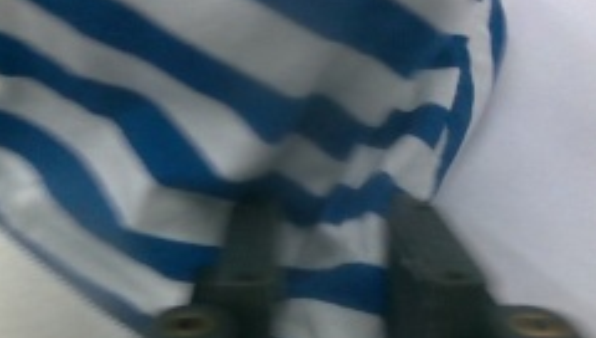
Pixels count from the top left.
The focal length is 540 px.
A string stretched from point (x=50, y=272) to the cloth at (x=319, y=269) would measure 2.1 in.
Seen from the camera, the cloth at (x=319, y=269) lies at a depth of 3.8 in.
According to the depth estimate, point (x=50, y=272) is 4.1 in from the camera.
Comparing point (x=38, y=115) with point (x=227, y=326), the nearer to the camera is point (x=227, y=326).
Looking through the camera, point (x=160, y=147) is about 3.8 in away.
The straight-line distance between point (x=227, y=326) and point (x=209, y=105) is 1.6 in.
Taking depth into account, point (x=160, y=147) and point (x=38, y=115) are 1.1 in apart.
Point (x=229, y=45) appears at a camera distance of 3.5 in.
